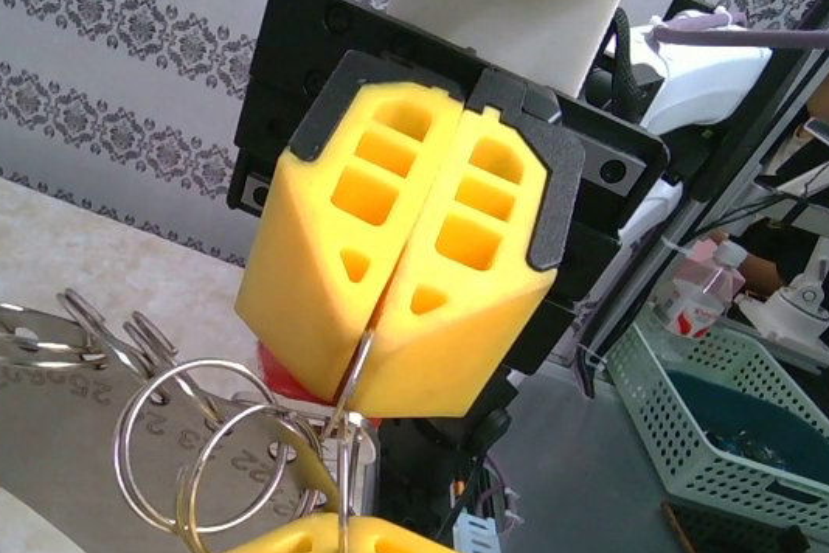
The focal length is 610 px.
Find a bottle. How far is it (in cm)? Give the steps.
Location: (702, 289)
Edges: (657, 351), (736, 244)
Apparent size = √((736 − 657)² + (351 − 244)²) = 133 px
Actual size ≈ 16.1 cm
Depth = focal length × actual size ÷ apparent size = 610 × 16.1 ÷ 133 = 73.8 cm
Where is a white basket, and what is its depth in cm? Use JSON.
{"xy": [696, 471], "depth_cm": 64.7}
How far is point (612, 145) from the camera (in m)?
0.15
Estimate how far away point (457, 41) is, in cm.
14.3
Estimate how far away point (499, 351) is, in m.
0.11
